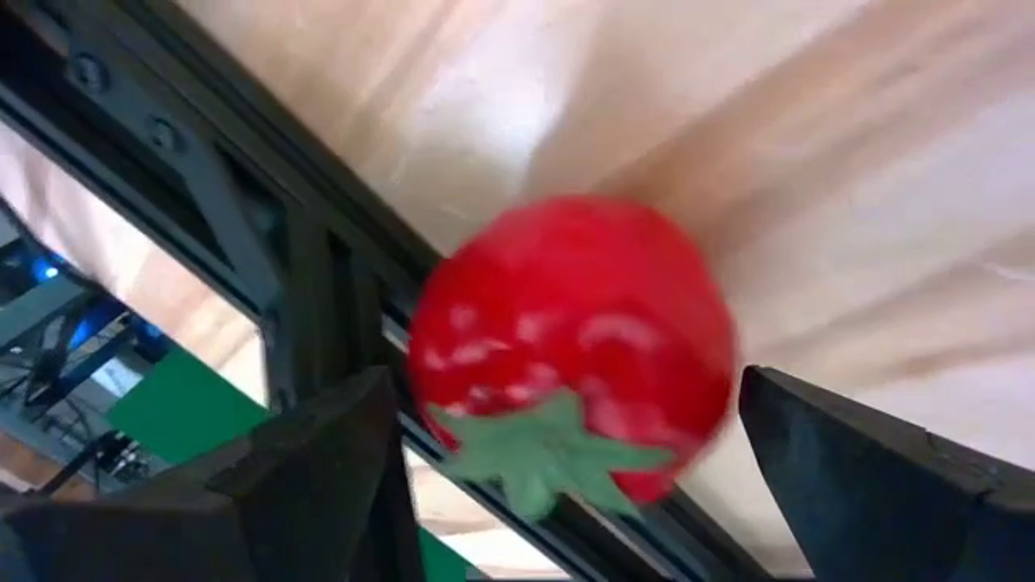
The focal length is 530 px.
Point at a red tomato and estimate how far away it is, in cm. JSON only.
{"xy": [566, 346], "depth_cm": 8.8}
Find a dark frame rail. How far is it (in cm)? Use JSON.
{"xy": [261, 243], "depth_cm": 13.2}
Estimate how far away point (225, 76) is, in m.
0.137
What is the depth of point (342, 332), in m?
0.134
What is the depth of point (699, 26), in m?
0.101
